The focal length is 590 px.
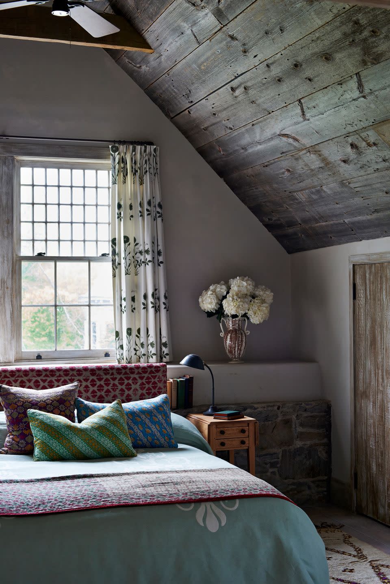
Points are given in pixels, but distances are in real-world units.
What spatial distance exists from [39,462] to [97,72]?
320cm

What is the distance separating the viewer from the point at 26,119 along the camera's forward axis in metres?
4.68

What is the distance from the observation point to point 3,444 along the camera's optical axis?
3557 mm

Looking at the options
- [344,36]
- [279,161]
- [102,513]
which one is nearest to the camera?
[102,513]

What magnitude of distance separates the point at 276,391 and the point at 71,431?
1998 mm

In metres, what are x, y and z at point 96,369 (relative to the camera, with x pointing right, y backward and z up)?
(-0.71, -4.28, -0.56)

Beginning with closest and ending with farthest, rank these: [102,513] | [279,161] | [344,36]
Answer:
[102,513] → [344,36] → [279,161]

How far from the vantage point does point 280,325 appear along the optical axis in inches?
211

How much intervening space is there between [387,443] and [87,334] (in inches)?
97.0

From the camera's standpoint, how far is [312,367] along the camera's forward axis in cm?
492

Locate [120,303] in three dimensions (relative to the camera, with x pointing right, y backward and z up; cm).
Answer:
(-60, -472, -9)

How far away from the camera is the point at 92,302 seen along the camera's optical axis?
4.88m

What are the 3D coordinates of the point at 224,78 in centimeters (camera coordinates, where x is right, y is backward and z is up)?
(20, -394, 144)

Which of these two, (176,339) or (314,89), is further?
(176,339)

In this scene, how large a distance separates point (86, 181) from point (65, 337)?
1305mm

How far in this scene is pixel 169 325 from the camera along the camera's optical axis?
4859 mm

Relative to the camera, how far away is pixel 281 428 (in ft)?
15.5

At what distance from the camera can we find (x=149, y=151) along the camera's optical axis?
489 centimetres

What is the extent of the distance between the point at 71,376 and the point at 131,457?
101 cm

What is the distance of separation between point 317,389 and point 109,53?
3.29m

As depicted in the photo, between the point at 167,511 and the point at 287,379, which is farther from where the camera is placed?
the point at 287,379

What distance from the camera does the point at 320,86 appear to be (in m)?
3.37

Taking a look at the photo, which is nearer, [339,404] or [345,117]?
[345,117]
